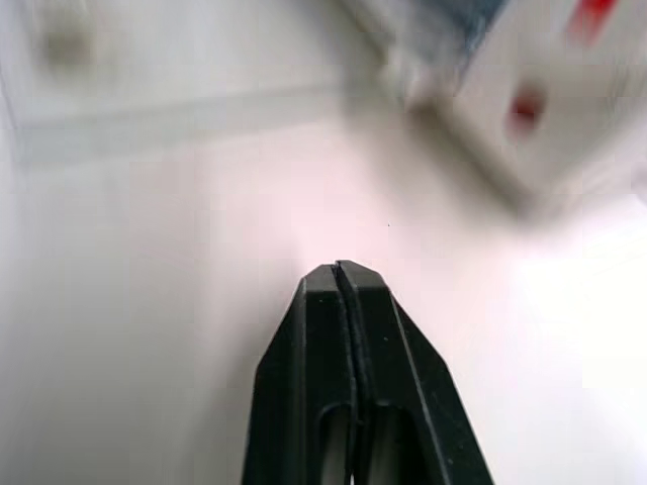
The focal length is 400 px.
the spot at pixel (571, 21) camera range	98 millimeters
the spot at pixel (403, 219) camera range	146 millimeters
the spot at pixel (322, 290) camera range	75 millimeters
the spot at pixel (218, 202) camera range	130 millimeters
